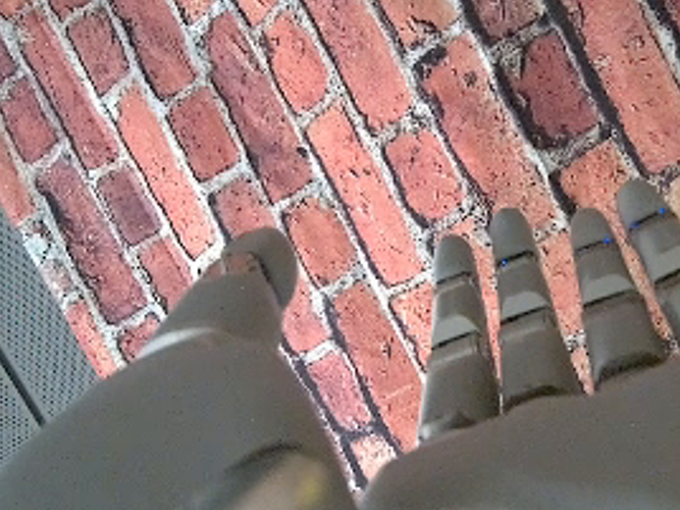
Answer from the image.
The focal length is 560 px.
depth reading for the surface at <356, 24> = 0.545 m
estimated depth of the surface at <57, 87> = 0.735 m
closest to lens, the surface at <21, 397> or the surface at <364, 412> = the surface at <364, 412>
